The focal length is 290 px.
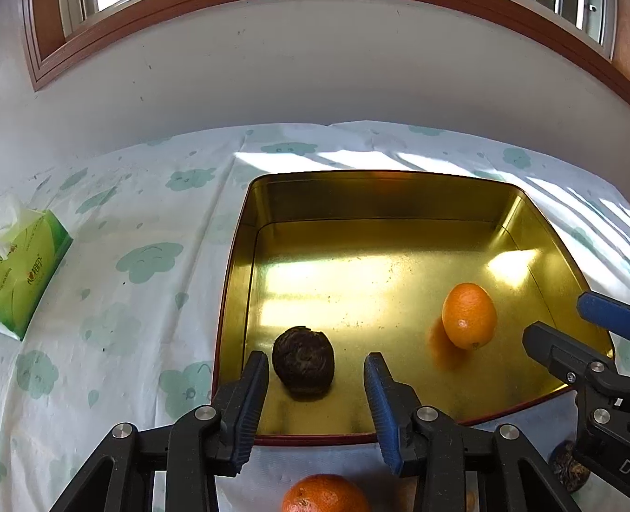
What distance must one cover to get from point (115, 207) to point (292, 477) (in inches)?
13.11

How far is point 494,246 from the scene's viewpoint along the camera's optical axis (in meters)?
0.221

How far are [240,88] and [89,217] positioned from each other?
35.1 cm

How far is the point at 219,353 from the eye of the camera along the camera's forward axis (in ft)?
0.371

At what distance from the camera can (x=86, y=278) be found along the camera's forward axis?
208 mm

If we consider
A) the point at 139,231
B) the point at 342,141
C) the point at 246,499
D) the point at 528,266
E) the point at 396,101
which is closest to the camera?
the point at 246,499

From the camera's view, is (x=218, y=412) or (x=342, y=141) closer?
(x=218, y=412)

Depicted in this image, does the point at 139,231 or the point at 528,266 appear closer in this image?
the point at 528,266

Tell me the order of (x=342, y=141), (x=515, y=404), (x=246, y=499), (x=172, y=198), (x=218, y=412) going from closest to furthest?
(x=218, y=412) → (x=246, y=499) → (x=515, y=404) → (x=172, y=198) → (x=342, y=141)

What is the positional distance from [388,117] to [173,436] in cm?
56.7

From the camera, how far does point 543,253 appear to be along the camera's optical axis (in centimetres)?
18.2

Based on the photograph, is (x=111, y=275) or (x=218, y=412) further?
(x=111, y=275)

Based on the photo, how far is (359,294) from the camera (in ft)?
0.627

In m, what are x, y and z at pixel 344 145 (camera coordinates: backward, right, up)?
(-0.340, 0.037, 0.139)

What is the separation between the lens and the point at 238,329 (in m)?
0.152

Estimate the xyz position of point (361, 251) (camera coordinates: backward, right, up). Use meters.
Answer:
(-0.217, 0.036, 0.004)

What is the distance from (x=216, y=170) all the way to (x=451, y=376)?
308 mm

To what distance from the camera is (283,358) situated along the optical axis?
0.131m

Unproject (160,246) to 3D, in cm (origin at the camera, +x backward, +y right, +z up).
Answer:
(-23.0, -13.8, 1.1)

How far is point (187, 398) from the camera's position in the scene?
0.467 feet

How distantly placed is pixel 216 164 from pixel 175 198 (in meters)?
0.071

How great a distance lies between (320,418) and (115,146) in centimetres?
71.2

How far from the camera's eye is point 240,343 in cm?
15.4
